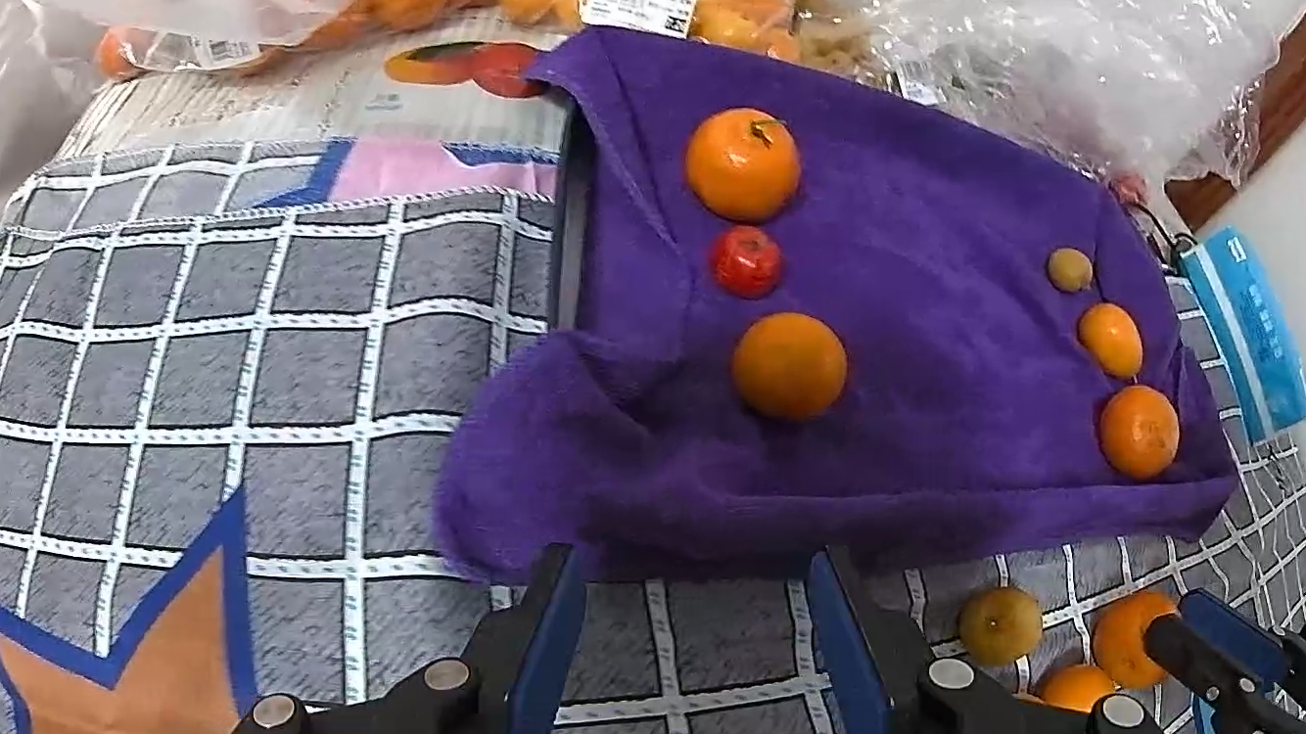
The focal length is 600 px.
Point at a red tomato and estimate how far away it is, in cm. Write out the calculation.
Position in the image: (748, 263)
Edges: (746, 226), (746, 298)
Apparent span = 298 - 226 = 72 px
True span: about 2.4 cm
Distance from the camera = focal length * true span / apparent span = 600 * 2.4 / 72 = 20.0 cm
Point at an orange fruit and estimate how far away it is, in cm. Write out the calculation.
Position in the image: (792, 365)
Edges: (731, 366), (846, 366)
Apparent span = 846 - 731 = 115 px
True span: about 3.4 cm
Distance from the camera = focal length * true span / apparent span = 600 * 3.4 / 115 = 17.7 cm
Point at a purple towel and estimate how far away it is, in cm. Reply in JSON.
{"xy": [612, 435], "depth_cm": 14.2}
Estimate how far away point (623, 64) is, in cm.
21.9
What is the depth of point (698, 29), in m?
0.258
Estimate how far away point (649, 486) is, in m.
0.133
